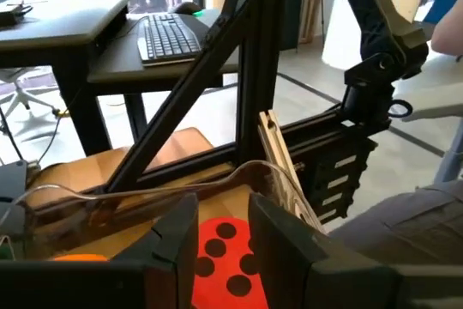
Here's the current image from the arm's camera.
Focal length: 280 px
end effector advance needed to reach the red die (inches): 2.5
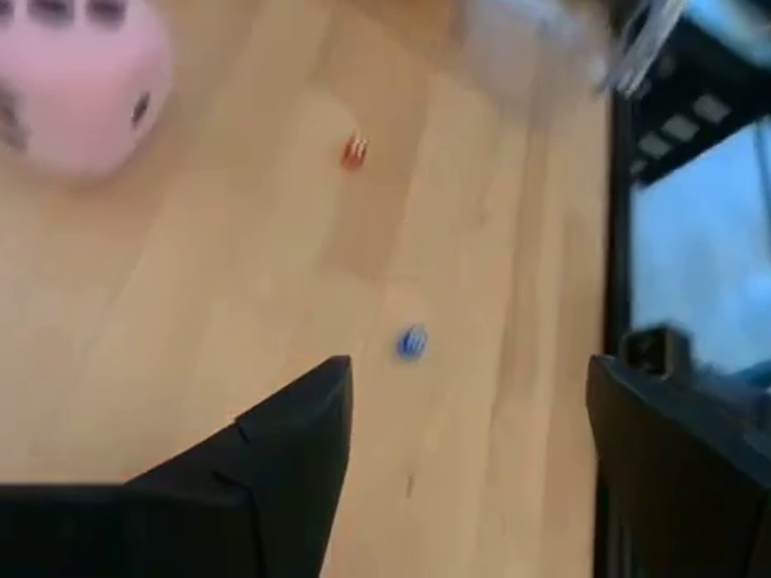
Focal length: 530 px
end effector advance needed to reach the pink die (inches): 5.6
